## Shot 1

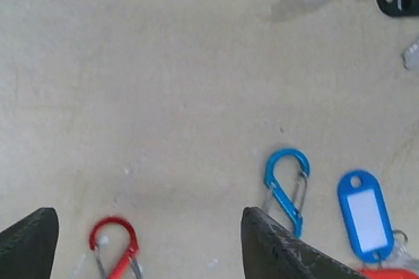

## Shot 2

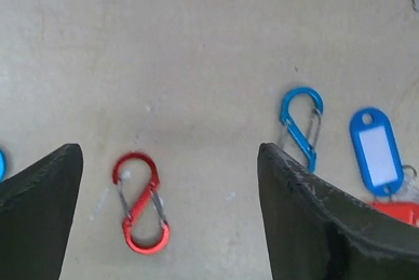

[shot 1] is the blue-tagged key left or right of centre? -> right
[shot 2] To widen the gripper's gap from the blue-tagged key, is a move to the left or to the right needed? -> left
